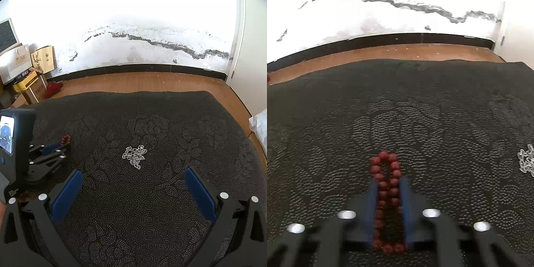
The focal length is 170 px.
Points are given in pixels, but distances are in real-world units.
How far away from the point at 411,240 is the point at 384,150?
0.091 meters

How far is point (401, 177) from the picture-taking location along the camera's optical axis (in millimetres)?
126

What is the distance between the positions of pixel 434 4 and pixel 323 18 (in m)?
0.885

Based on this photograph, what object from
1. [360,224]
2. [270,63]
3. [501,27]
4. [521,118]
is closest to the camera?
[360,224]

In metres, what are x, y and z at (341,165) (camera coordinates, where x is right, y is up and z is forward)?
(-0.051, -0.027, 0.134)

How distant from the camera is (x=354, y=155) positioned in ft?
0.460

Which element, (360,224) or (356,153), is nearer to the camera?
(360,224)

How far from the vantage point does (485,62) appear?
0.270 meters

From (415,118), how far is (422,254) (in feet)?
0.412

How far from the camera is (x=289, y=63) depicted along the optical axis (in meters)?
1.107

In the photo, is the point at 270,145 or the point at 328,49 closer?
the point at 270,145

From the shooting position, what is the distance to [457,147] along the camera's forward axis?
149 millimetres

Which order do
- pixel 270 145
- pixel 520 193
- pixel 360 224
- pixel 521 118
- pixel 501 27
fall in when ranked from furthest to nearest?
1. pixel 501 27
2. pixel 521 118
3. pixel 270 145
4. pixel 520 193
5. pixel 360 224

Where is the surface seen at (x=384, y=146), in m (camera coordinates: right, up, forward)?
(-0.014, -0.012, 0.147)

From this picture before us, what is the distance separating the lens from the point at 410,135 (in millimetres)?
155

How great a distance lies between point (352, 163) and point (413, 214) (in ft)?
0.250

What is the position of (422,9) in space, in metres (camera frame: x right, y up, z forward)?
(0.198, 1.010, 1.059)

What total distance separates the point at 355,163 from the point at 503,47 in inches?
69.49

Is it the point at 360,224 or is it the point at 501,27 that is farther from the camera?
the point at 501,27

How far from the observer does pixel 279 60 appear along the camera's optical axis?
1.044 m

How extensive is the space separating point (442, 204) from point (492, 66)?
275 millimetres

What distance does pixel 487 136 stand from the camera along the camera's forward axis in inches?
6.24

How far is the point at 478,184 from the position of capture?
127 millimetres
